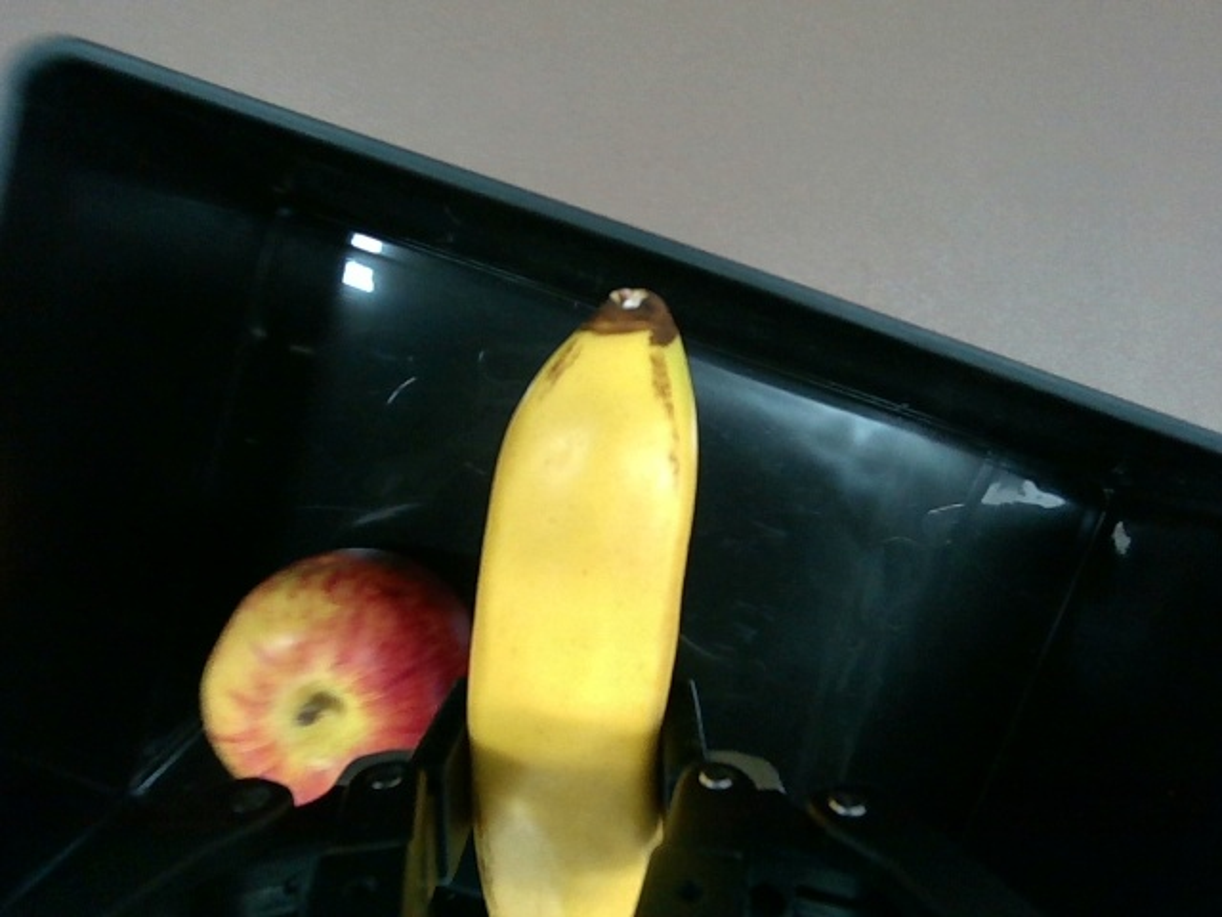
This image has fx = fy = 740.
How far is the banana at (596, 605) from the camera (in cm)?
13.3
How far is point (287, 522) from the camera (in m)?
0.252
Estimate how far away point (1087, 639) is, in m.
0.251
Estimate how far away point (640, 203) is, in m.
0.240
